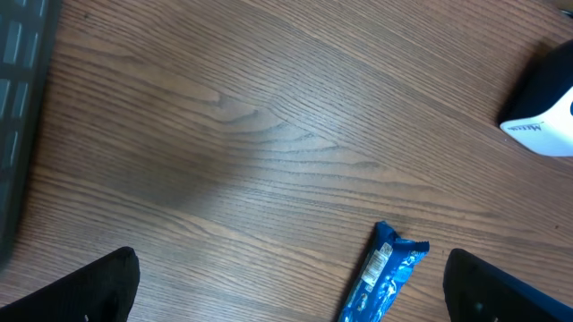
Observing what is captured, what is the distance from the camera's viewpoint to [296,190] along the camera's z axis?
312 millimetres

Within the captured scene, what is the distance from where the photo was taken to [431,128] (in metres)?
0.336

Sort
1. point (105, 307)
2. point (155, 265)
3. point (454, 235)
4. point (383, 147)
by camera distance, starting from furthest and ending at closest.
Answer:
1. point (454, 235)
2. point (383, 147)
3. point (155, 265)
4. point (105, 307)

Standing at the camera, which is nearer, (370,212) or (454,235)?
(370,212)

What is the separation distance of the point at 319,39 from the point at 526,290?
0.277 metres

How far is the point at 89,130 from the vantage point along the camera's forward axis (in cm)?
26.2

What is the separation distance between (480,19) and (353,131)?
19.9cm

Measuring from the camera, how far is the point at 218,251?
0.995 feet

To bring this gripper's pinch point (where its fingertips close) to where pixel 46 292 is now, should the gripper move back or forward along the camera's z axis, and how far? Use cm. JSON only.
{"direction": "back", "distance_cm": 3.0}

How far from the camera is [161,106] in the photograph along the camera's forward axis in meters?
0.272

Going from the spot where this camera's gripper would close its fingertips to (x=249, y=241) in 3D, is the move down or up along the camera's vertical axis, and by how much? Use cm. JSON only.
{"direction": "down", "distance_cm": 5.0}

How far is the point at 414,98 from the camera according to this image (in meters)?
0.325

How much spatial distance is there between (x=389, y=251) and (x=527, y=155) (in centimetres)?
23.2

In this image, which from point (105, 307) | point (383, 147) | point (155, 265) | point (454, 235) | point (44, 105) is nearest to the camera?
point (105, 307)

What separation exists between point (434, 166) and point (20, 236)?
0.431m

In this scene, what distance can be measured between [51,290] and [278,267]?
0.892ft

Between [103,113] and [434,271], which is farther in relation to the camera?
[434,271]

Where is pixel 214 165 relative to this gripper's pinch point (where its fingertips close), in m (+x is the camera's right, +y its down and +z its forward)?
(-0.072, -0.030, 0.195)

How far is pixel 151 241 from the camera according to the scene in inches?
11.33

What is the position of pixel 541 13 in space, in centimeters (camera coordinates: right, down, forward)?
(30.3, -17.7, 34.5)

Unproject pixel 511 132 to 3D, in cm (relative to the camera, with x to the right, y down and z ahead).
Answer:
(26.9, -3.5, 34.6)

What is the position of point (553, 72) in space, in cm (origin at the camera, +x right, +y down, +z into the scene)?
(29.3, -9.9, 31.8)

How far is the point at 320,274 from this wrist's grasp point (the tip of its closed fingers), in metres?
0.257

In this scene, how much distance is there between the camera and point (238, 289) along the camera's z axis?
0.314 m

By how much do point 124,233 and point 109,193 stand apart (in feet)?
0.137

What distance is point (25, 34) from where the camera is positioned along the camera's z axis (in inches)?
7.51

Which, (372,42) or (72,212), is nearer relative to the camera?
(72,212)
